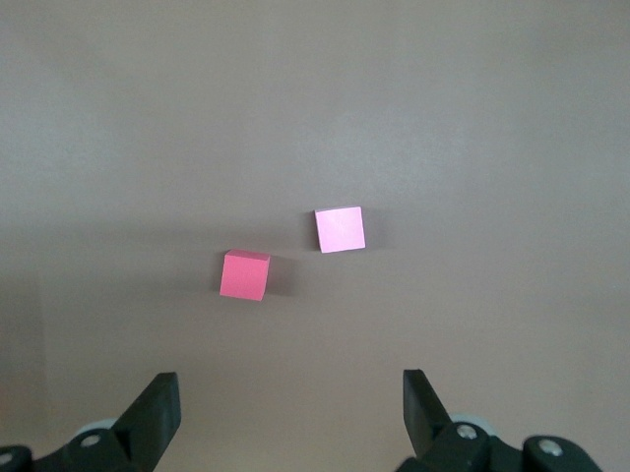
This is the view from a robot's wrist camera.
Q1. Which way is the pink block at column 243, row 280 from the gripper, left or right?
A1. With the gripper as reference, the pink block at column 243, row 280 sits to the left.

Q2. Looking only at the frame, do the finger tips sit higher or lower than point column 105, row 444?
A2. In the frame, the finger tips appear higher than point column 105, row 444.

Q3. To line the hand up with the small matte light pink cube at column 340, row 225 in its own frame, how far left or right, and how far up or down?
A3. The alignment correction needed for the small matte light pink cube at column 340, row 225 in the gripper's frame is 4.6 centimeters right and 3.3 centimeters up.

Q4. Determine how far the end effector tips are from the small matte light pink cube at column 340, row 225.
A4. The straight-line distance between the gripper tips and the small matte light pink cube at column 340, row 225 is 38.0 centimeters.

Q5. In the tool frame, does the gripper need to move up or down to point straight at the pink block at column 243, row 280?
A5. In the gripper's own frame, pointing straight at the pink block at column 243, row 280 requires the gripper to move down.

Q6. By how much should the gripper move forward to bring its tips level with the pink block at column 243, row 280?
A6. Counting only the direction the gripper points, the pink block at column 243, row 280 is ahead of the jaw tips by 37.4 centimeters.

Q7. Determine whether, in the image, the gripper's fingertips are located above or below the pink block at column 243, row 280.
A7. The gripper's fingertips appear below the pink block at column 243, row 280 in the image.

